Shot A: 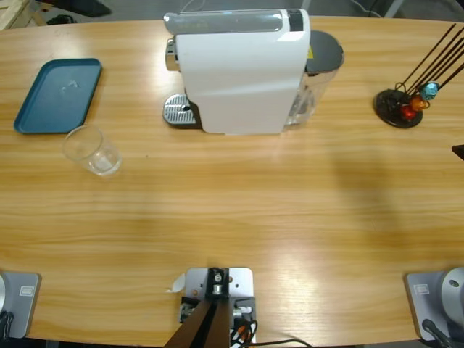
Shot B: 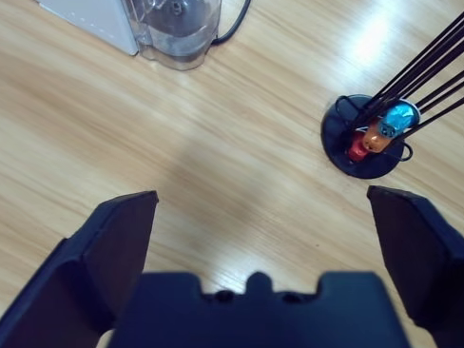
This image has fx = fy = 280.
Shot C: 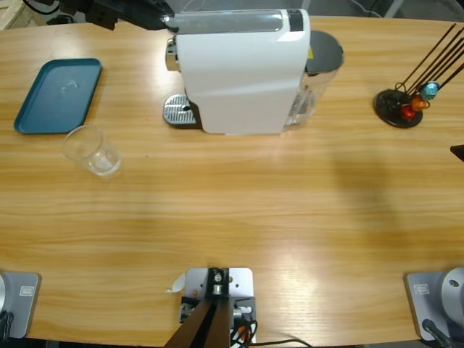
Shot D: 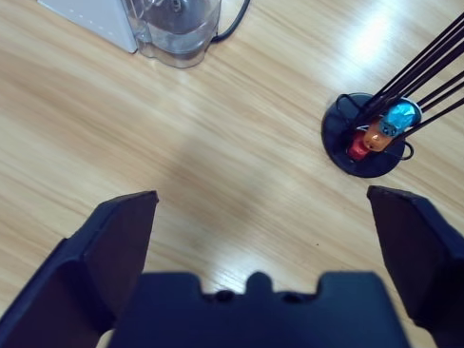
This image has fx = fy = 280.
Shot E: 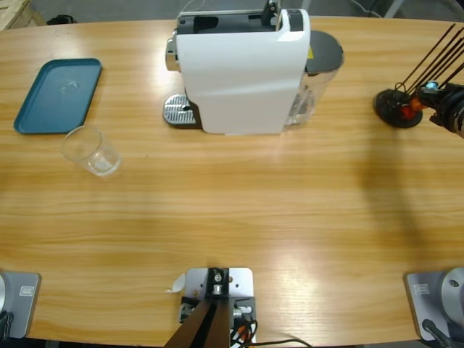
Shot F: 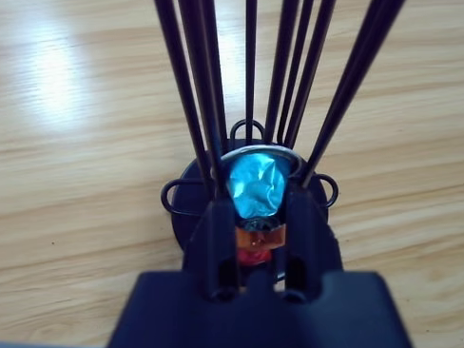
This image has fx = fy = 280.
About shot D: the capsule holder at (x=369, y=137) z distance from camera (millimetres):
285
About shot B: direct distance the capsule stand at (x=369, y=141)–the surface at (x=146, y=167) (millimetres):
239
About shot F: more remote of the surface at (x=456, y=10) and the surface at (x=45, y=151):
surface at (x=456, y=10)
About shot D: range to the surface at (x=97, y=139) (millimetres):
322
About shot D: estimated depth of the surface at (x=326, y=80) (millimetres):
370
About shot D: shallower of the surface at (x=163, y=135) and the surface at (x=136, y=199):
surface at (x=136, y=199)
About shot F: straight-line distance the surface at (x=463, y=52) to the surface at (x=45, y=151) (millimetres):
392
